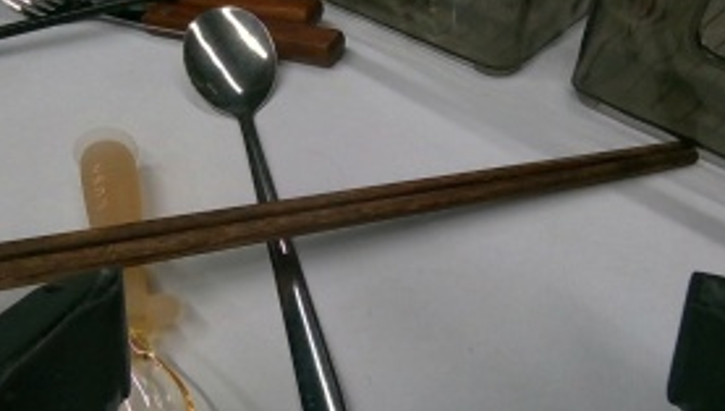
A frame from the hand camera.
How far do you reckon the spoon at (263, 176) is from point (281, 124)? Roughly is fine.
3 centimeters
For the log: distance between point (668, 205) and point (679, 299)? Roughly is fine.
3 centimeters
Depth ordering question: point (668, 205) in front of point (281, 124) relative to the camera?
yes
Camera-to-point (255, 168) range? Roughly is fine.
19 centimeters
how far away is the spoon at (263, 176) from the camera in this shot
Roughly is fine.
19 centimeters
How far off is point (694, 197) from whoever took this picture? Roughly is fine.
18 centimeters
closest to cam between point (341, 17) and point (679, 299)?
point (679, 299)
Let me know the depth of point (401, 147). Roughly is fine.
20 centimeters
